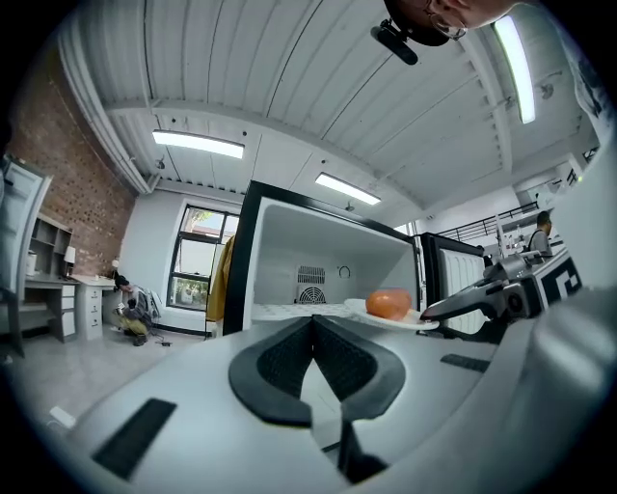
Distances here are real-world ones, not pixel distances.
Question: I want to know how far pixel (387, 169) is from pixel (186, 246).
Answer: 4.03 m

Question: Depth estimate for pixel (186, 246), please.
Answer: 2.51 m

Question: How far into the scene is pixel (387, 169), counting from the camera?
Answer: 2.02 m

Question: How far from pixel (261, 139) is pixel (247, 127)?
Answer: 0.36 m

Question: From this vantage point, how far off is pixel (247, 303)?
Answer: 0.15 m

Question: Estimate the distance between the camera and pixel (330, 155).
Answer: 1.66 m

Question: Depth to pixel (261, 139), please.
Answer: 1.61 m

